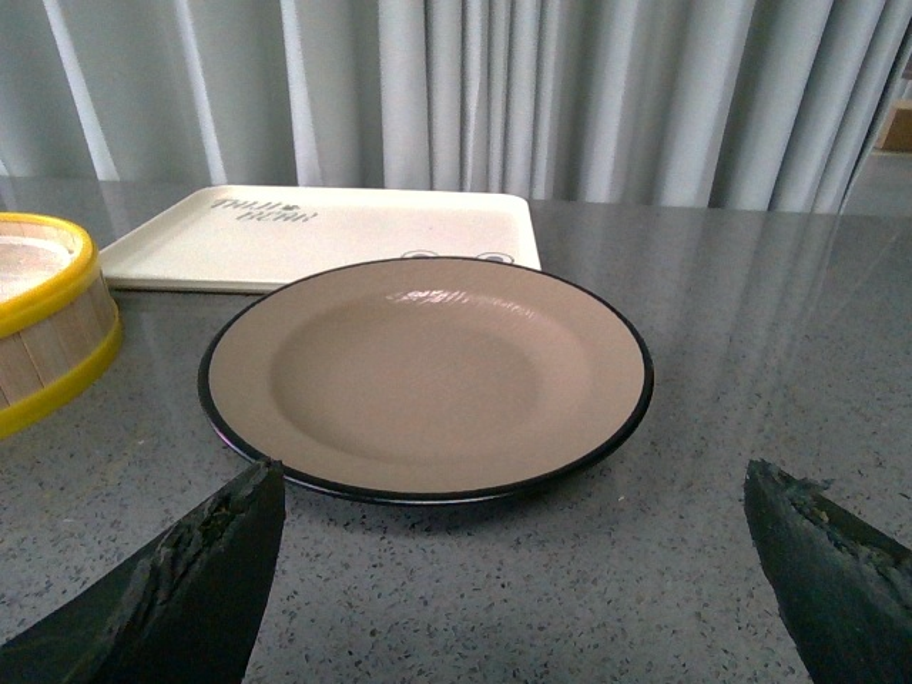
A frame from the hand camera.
which way to nudge the arm for the plate at pixel (401, 381), left or right
Answer:
I'd say left.
How far ahead of your fingertips is the plate at pixel (401, 381), counting only the way the gripper faces? Round it.
Answer:
0.19 m forward.
